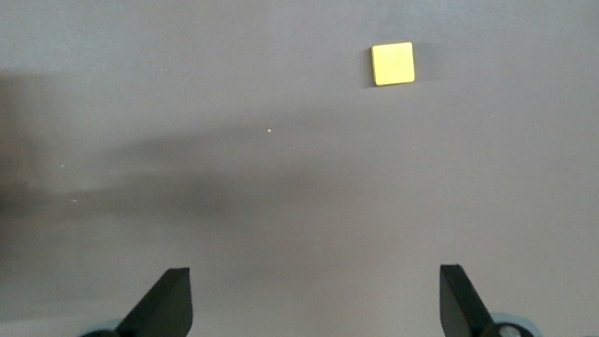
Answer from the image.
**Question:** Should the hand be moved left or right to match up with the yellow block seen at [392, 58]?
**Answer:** Right.

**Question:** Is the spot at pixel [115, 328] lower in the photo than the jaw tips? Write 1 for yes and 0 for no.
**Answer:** 1.

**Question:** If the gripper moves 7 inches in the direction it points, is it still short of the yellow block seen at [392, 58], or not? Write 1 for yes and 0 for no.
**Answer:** 1

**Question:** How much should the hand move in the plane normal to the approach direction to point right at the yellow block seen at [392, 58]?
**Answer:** Right by 3.0 inches and up by 3.7 inches.

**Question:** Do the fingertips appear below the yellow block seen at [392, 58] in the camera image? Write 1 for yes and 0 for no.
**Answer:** 1.

